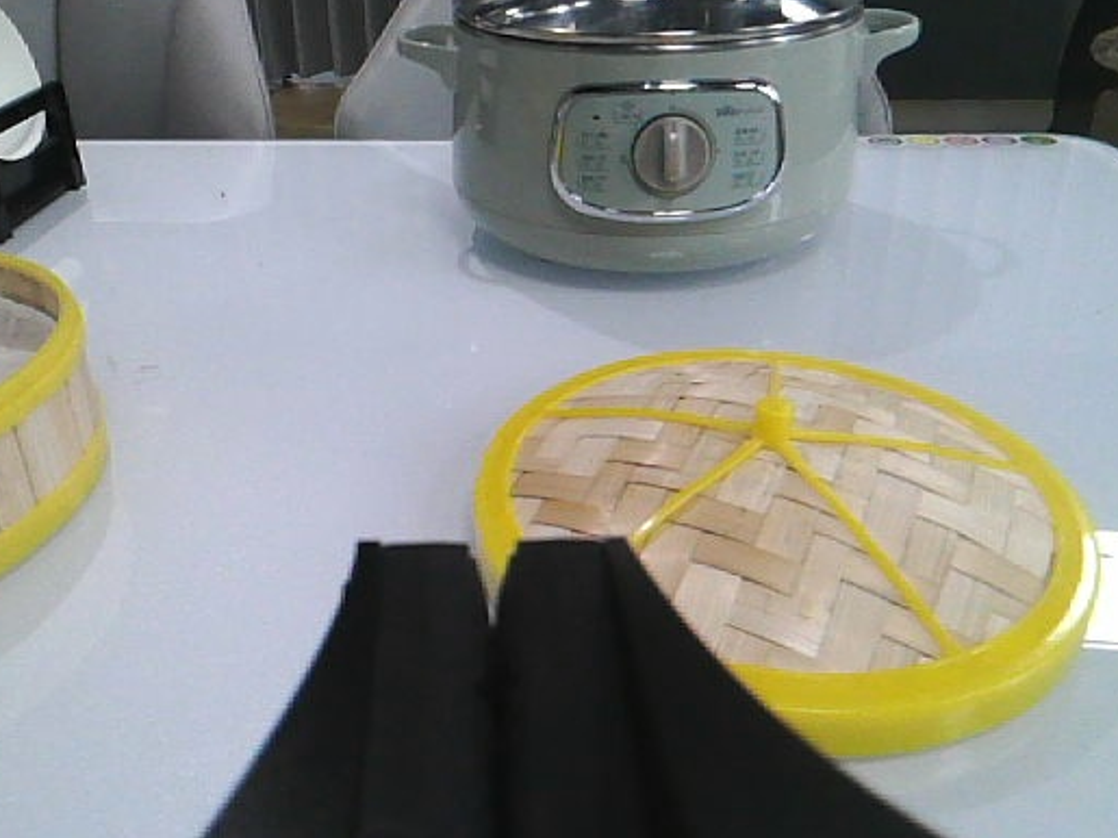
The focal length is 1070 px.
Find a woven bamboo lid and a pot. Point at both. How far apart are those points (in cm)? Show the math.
Woven bamboo lid: pixel (862, 541), depth ≈ 34.9 cm
Pot: pixel (654, 85), depth ≈ 53.9 cm
Gap across the image ≈ 19.5 cm
Depth gap = 53.9 − 34.9 = 19.0 cm
Total distance = √(gap across the image² + depth gap²) = √(19.5² + 19.0²) = 27.2 cm
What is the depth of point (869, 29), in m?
0.633
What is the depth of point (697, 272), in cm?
62.3
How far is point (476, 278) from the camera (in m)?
0.628
